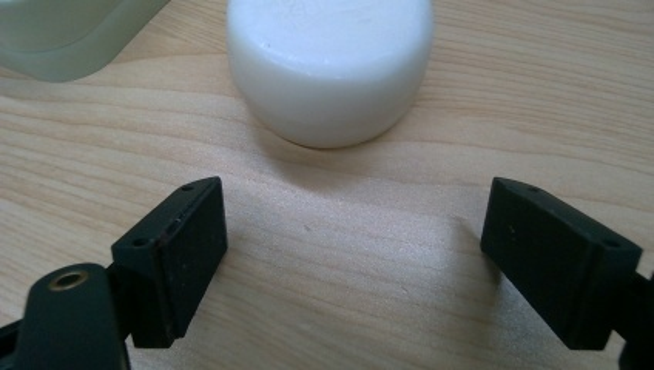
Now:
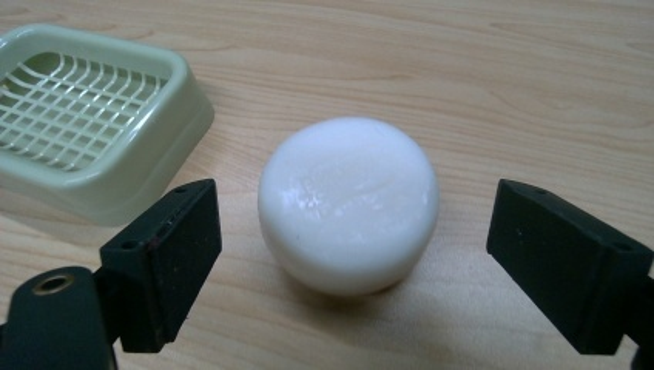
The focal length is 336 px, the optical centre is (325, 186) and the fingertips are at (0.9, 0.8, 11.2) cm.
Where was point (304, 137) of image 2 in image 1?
out of view
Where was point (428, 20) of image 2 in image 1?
out of view
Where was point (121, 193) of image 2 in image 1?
[61, 31]
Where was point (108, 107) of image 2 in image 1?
out of view
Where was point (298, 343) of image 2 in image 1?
[270, 195]
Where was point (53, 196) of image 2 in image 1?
out of view
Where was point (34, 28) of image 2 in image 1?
out of view
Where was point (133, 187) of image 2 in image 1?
[81, 29]
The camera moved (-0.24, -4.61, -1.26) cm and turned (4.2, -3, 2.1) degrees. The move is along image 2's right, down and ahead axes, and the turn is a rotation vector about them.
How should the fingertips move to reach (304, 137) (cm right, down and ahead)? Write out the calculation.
In image 1: out of view, so can't triangulate
Estimated depth: about 12.5 cm
Right of the camera = (x - centre x) * depth / focal length = (304 - 325) * 12.5 / 336 = -0.8 cm
Down from the camera = (y - centre y) * depth / focal length = (137 - 186) * 12.5 / 336 = -1.8 cm
Offset = (right, down, depth) - fingertips = (-0.8, -1.8, 12.5) - (0.9, 0.8, 11.2) = (-1.7, -2.6, 1.3) cm
Is that point where the fingertips would close? no
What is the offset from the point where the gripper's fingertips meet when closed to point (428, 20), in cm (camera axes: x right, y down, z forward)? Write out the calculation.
In image 1: out of view, so can't triangulate
Estimated depth: about 21.9 cm
Right of the camera = (x - centre x) * depth / focal length = (428 - 325) * 21.9 / 336 = 6.7 cm
Down from the camera = (y - centre y) * depth / focal length = (20 - 186) * 21.9 / 336 = -10.8 cm
Offset = (right, down, depth) - fingertips = (6.7, -10.8, 21.9) - (0.9, 0.8, 11.2) = (5.8, -11.6, 10.7) cm
Is that point where the fingertips would close? no
